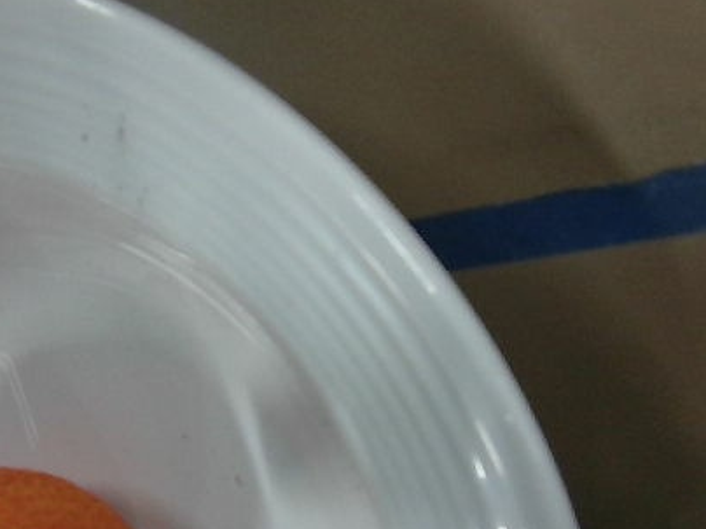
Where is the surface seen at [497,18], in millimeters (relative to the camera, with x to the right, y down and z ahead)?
(21, -37, 125)

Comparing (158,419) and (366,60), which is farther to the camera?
(158,419)

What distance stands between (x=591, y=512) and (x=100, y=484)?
0.339ft

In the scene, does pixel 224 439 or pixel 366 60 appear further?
pixel 224 439

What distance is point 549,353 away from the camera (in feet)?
0.45

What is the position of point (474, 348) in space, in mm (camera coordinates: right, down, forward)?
(16, 11, 106)

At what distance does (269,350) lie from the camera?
0.14 meters

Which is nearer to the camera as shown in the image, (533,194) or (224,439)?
(533,194)

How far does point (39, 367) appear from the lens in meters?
0.17

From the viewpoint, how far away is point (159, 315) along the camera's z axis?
6.00 inches

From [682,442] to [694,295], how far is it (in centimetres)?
2.4

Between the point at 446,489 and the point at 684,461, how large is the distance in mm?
42

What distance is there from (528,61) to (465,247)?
0.03m

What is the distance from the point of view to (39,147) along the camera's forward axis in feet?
0.44

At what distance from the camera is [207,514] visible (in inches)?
6.48

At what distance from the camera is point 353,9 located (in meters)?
0.13

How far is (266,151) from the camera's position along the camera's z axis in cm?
11.0

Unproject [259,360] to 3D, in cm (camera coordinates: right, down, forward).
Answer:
(-1.7, 1.7, 14.3)

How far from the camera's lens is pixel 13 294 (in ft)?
0.55

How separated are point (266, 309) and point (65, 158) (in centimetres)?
4.3

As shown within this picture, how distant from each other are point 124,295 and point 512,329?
73 millimetres
